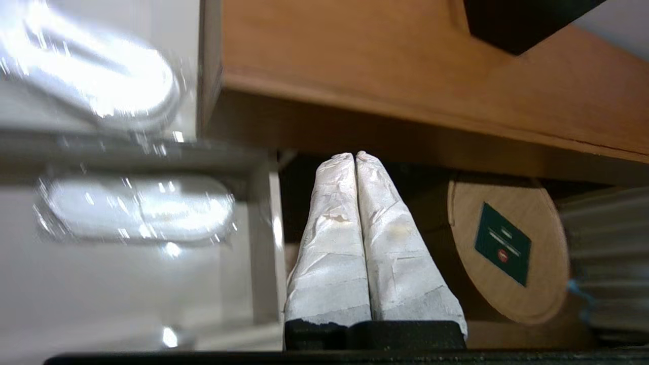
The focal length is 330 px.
(1) Say the depth of the surface at (60,23).
A: 7.0 cm
B: 15.1 cm
C: 69.7 cm
D: 32.5 cm
Solution: D: 32.5 cm
(2) the depth at the surface at (188,61)?
A: 40.7 cm
B: 25.8 cm
C: 16.3 cm
D: 64.3 cm
Solution: A: 40.7 cm
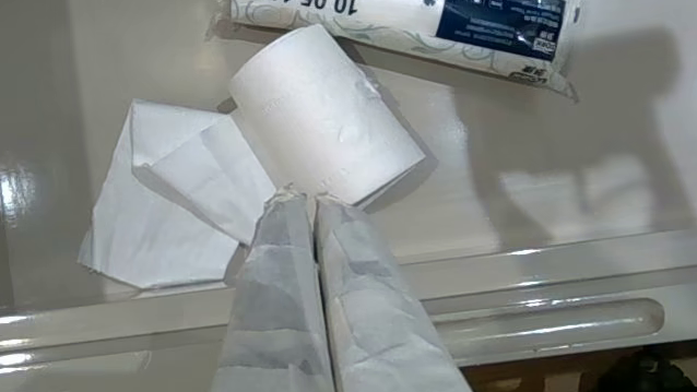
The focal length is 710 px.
(3) Say the depth of the surface at (200,137).
A: 25.9 cm
B: 41.4 cm
C: 16.2 cm
D: 10.1 cm
Solution: B: 41.4 cm
(4) the depth at the paper roll near (325,120)?
A: 27.1 cm
B: 39.8 cm
Solution: B: 39.8 cm
